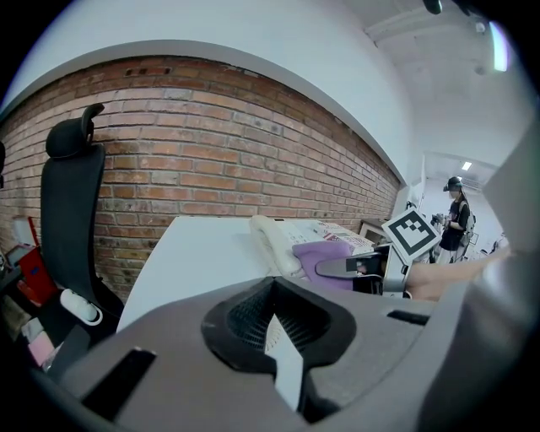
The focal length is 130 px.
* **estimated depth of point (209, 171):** 19.2 in
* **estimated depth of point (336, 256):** 8.1 in
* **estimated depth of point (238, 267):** 10.6 in
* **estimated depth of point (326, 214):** 34.9 in
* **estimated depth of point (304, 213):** 30.9 in
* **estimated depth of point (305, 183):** 28.4 in
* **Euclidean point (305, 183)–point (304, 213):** 7.2 in
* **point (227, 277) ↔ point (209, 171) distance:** 17.0 in
